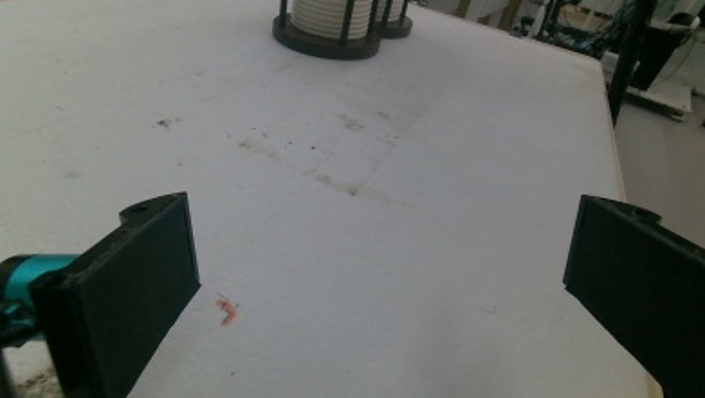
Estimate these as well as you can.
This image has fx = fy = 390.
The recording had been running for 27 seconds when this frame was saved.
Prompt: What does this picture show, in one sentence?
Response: Two black gripper jaws reach over a pale, stained surface, with white ribbed items in dark holders near the top and clutter in the far corner.

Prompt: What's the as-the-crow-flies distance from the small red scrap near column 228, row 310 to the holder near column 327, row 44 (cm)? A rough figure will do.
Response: 28 cm.

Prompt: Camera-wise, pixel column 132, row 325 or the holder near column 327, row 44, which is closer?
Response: Pixel column 132, row 325.

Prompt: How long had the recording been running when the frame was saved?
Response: 27 seconds

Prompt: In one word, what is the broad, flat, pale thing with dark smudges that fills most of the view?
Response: Table

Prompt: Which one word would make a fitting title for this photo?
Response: Workspace

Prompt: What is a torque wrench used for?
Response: It is used to tighten nuts and bolts to a set torque.

